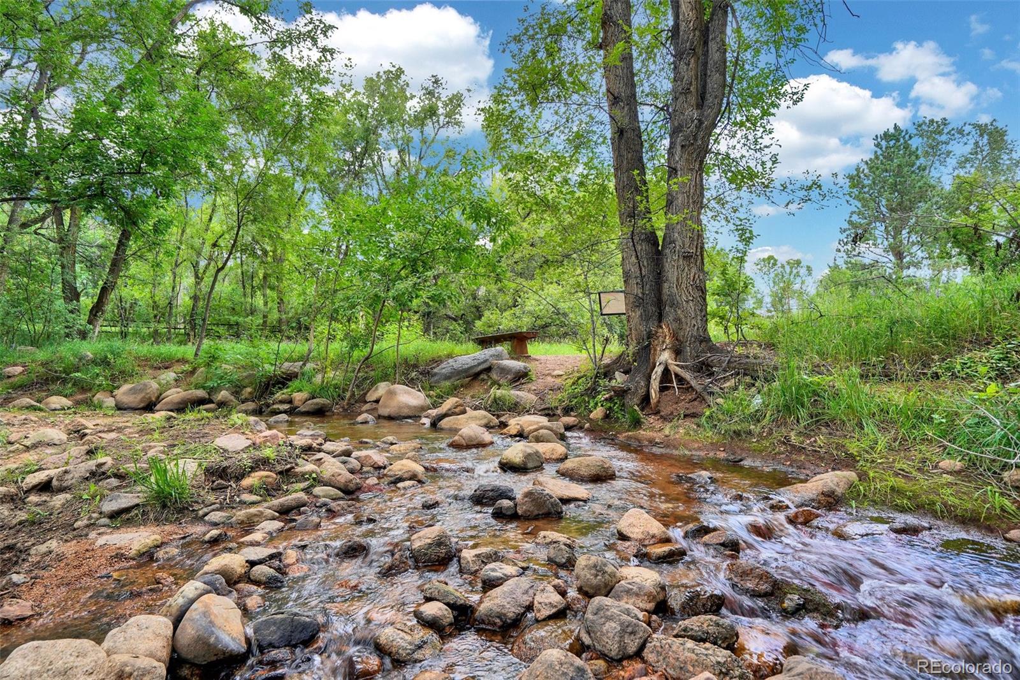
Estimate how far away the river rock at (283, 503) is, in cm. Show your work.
Opposite edges: (265, 508), (306, 495)
Physical size ≈ 35.3 cm
Apparent size = sqrt((306 - 265)^2 + (508 - 495)^2) = 43 px
Focal length ≈ 430 px
Distance from the camera = focal length * physical size / apparent size = 430 * 35.3 / 43 = 353.0 cm
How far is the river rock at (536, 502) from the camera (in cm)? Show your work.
Opposite edges: (516, 504), (562, 504)
Physical size ≈ 35.4 cm
Apparent size = 562 - 516 = 46 px
Distance from the camera = focal length * physical size / apparent size = 430 * 35.4 / 46 = 330.9 cm
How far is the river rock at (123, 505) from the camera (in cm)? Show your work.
Opposite edges: (99, 513), (141, 495)
Physical size ≈ 34.0 cm
Apparent size = sqrt((141 - 99)^2 + (513 - 495)^2) = 46 px
Distance from the camera = focal length * physical size / apparent size = 430 * 34.0 / 46 = 317.8 cm
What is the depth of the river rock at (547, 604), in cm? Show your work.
Opposite edges: (544, 582), (544, 620)
Physical size ≈ 17.9 cm
Apparent size = 620 - 582 = 38 px
Distance from the camera = focal length * physical size / apparent size = 430 * 17.9 / 38 = 202.6 cm
